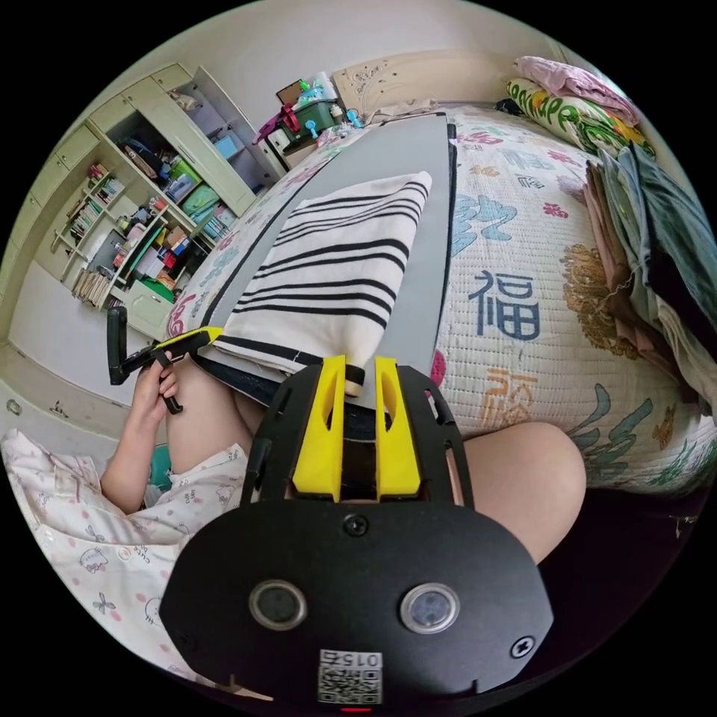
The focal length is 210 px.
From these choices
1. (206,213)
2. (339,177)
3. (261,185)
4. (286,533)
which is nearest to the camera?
(286,533)

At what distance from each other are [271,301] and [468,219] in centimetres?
41.3

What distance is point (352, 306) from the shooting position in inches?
10.96

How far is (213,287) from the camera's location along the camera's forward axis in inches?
24.89

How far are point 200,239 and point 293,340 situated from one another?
3159mm

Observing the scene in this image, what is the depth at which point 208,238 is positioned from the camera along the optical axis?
222.3 centimetres

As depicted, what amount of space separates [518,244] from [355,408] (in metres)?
0.381

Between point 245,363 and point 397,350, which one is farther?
point 245,363

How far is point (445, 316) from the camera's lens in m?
0.272

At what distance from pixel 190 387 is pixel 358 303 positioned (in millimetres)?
435

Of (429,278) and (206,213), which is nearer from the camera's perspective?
(429,278)

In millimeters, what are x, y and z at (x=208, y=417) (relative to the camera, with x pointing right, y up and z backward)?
(-338, -132, -406)

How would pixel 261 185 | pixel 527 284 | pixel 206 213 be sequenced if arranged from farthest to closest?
pixel 261 185
pixel 206 213
pixel 527 284

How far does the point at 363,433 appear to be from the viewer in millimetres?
247

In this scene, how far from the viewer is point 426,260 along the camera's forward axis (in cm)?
30.0

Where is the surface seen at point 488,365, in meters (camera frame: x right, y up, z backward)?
(0.167, -0.006, -0.234)

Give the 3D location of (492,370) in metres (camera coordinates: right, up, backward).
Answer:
(0.172, -0.012, -0.231)

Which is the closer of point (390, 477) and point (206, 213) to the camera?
point (390, 477)

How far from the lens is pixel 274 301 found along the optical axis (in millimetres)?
362

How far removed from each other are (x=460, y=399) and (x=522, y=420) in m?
0.089

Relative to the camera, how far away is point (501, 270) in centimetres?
26.1

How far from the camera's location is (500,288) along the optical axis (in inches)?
9.93

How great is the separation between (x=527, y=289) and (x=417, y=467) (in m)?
0.318
